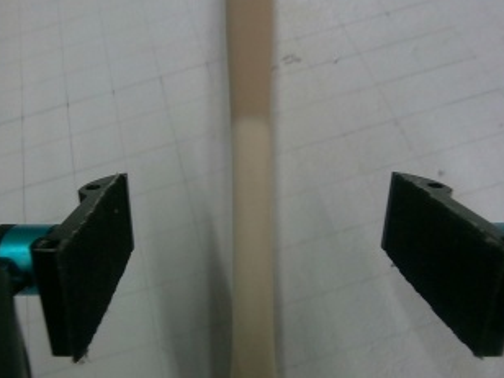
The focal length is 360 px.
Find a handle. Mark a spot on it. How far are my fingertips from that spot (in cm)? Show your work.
Where the fingertips would meet: at (248, 201), depth ≈ 11.2 cm
Handle: at (251, 149), depth ≈ 15.2 cm
Ahead = object depth - fingertip depth = 15.2 - 11.2 = 4.0 cm
Right of the fingertips ≈ 0.4 cm
Down from the fingertips ≈ -2.0 cm
Straight-line distance = √(ahead² + right² + down²) = √(4.0² + 0.4² + (-2.0)²) = 4.5 cm
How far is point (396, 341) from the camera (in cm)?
12.0
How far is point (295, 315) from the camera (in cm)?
12.6
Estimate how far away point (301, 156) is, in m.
0.15
